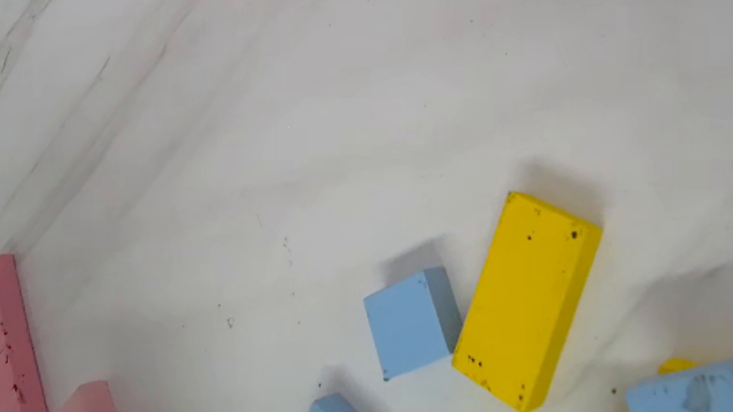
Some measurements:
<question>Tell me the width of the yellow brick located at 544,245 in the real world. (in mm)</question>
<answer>Maybe 32 millimetres.</answer>
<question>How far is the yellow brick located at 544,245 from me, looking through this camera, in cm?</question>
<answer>Estimated at 20.7 centimetres.</answer>
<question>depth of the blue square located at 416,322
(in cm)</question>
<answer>I'd say 23.2 centimetres.</answer>
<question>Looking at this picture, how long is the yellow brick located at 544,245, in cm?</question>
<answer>It comes to about 6.1 centimetres.</answer>
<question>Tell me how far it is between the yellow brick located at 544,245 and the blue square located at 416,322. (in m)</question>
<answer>It's about 0.056 metres.</answer>
